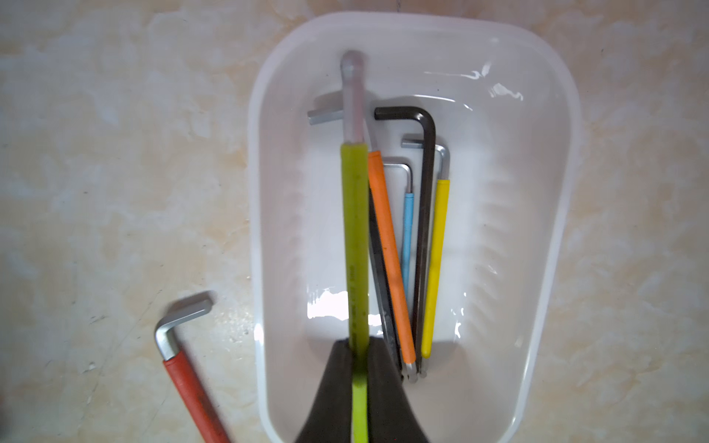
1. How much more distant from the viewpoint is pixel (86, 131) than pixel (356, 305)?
3.8 inches
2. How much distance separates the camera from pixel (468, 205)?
7.8 inches
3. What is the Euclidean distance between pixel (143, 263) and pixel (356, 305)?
8.1 inches
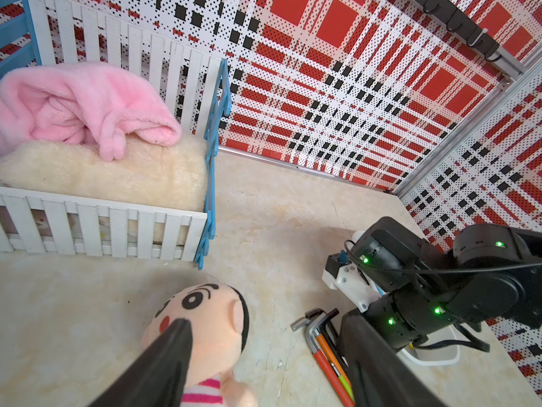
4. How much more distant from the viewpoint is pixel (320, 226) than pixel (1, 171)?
13.6 inches
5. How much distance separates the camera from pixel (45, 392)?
8.6 inches
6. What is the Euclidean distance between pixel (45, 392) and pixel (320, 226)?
19.8 inches
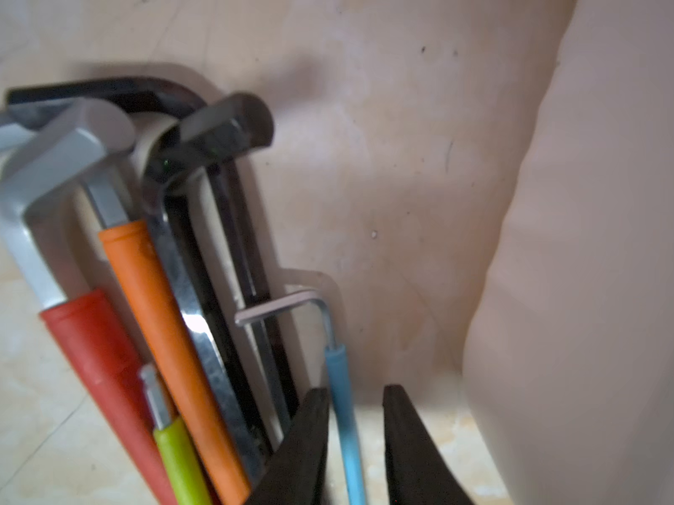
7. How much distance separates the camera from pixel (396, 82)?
3.2 inches
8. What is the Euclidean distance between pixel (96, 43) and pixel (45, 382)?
4.0 inches
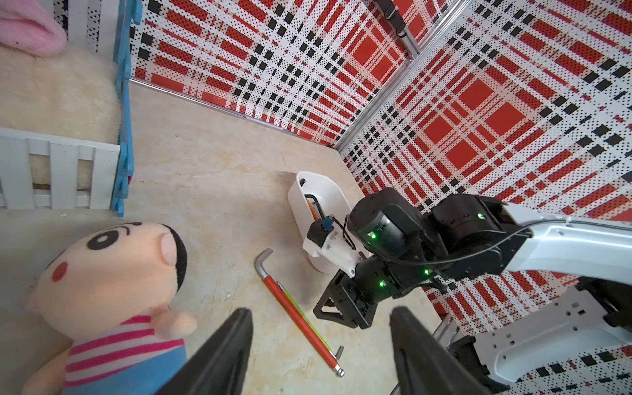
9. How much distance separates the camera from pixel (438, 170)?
30.5 inches
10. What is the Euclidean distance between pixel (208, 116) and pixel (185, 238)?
13.1 inches
